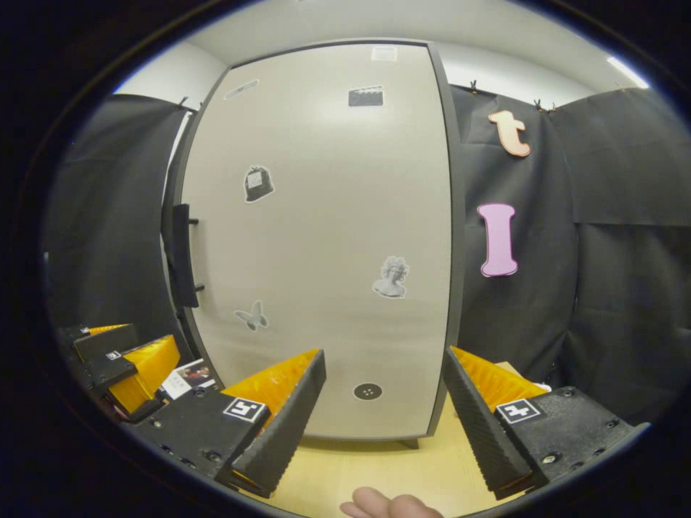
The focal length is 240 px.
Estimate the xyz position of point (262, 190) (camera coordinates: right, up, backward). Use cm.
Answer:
(-8.9, 8.0, -22.1)

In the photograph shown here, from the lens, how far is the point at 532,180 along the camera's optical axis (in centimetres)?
61.0

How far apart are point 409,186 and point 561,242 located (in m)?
0.840

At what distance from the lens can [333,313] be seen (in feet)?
0.720

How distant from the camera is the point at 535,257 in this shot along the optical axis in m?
0.617

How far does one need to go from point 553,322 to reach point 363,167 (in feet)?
3.155

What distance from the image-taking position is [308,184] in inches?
8.32

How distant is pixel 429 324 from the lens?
0.204 meters

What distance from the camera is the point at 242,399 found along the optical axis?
73 mm

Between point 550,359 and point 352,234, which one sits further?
point 550,359

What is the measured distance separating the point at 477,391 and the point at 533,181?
92.5cm

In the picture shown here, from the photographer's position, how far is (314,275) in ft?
0.719

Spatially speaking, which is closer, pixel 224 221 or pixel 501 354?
pixel 224 221

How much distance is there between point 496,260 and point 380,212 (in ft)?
2.170

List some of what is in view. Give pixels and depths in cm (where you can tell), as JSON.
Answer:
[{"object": "cabinet door", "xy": [324, 238], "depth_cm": 21.4}, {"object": "pale wooden table", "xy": [382, 467]}]

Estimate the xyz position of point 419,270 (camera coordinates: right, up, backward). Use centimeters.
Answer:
(6.6, -1.1, -20.1)

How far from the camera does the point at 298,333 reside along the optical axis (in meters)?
0.228

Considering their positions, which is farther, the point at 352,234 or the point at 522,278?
the point at 522,278
